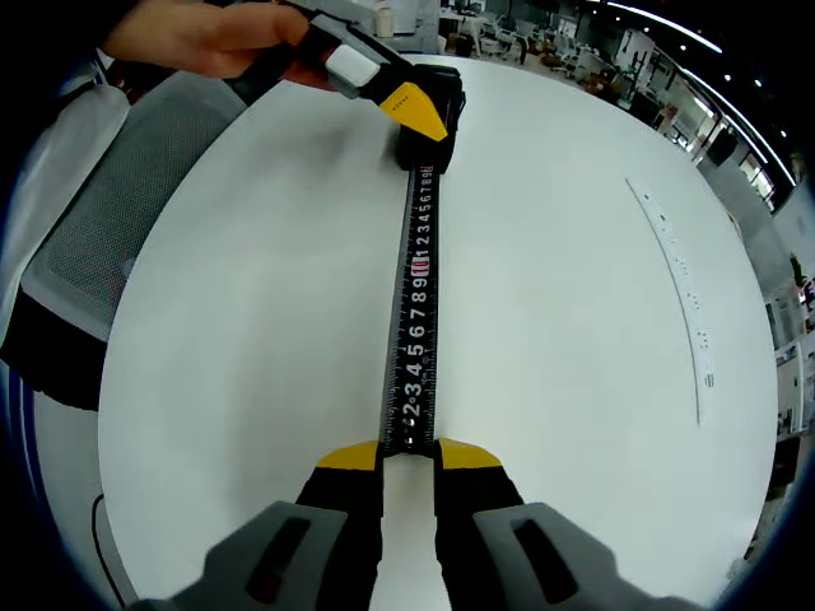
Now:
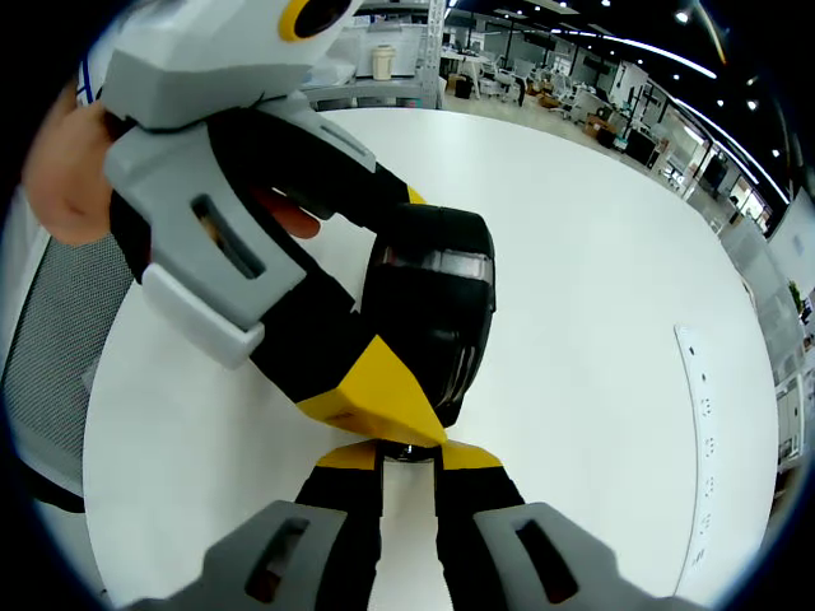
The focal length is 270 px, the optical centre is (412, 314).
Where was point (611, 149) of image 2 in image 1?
[614, 106]
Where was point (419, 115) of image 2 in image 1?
[419, 57]
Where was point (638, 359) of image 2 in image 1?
[590, 181]
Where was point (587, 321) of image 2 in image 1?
[543, 153]
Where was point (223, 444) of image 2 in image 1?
[292, 201]
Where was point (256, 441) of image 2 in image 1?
[320, 192]
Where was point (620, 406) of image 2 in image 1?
[576, 197]
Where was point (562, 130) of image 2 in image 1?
[564, 87]
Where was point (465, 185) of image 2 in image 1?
hidden
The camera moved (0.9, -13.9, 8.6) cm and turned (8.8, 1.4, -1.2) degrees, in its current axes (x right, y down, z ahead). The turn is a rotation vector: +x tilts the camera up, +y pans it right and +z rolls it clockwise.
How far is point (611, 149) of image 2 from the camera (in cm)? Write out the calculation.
Same point in image 1: (614, 106)
Lens distortion: too large to triangulate
Depth by eye ~ 270.5 cm
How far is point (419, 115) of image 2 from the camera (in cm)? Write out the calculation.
Same point in image 1: (419, 57)
Lens distortion: too large to triangulate
Depth by eye ~ 37.6 cm
